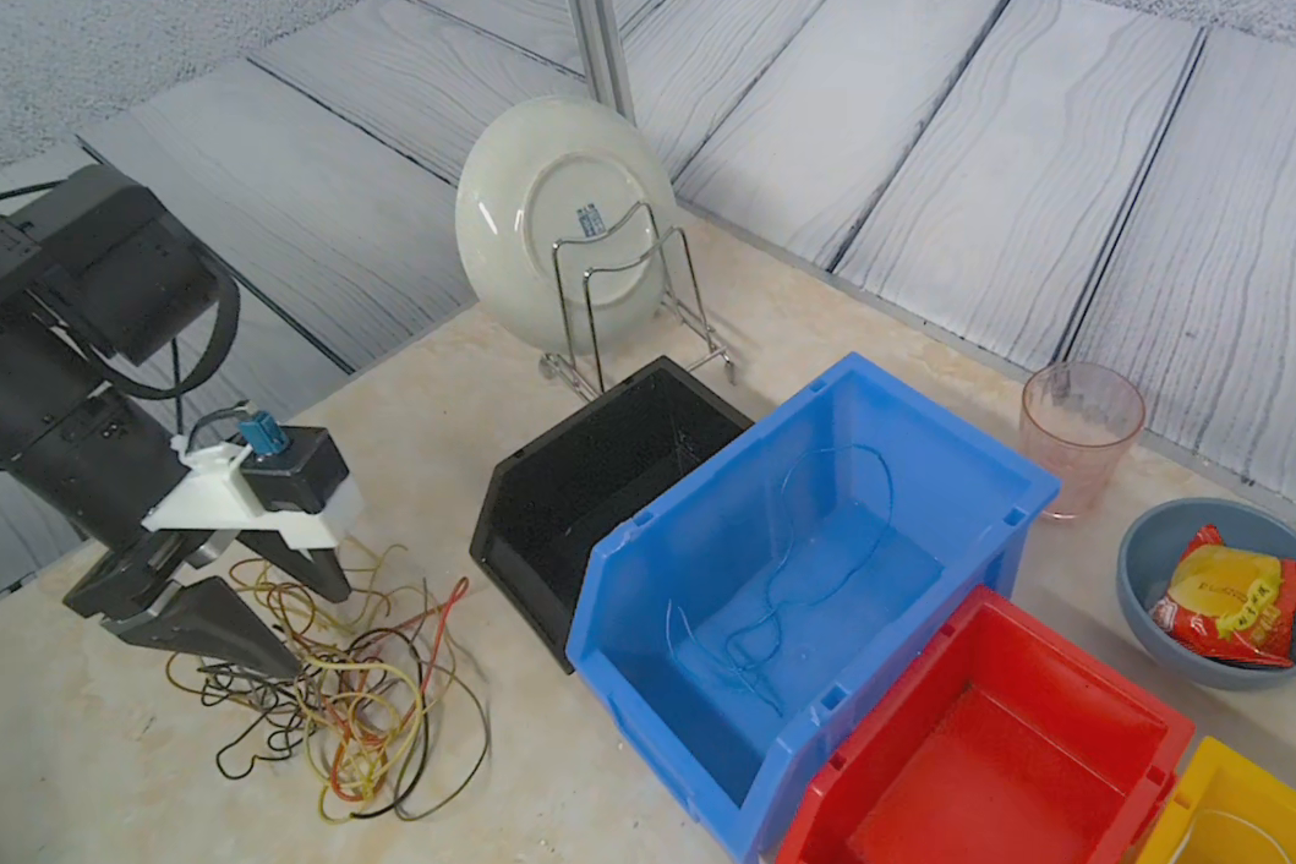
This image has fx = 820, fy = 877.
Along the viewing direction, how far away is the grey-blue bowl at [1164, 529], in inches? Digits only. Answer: 19.7
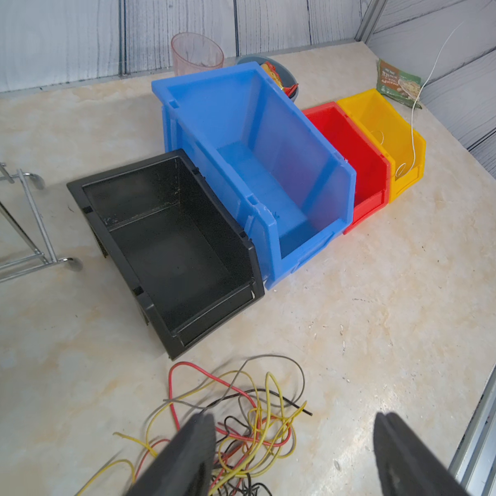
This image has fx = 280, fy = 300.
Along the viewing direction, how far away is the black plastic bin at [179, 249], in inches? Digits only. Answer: 13.4
